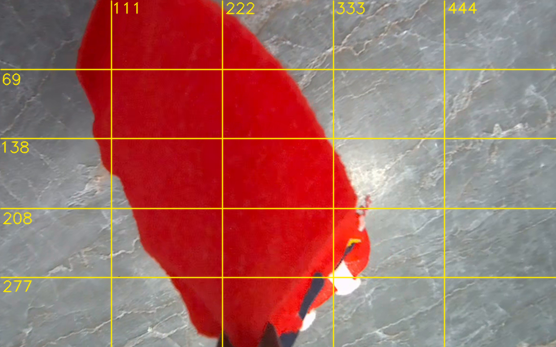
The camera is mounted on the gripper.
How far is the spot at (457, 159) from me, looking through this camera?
0.198 m.
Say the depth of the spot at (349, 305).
0.217 m.
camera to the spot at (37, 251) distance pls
0.159 m.
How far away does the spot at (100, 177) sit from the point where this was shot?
0.154 m.
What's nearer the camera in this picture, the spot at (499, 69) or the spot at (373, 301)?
The spot at (499, 69).
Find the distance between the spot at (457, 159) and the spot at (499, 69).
0.048 m.
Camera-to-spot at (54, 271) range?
0.164 m.
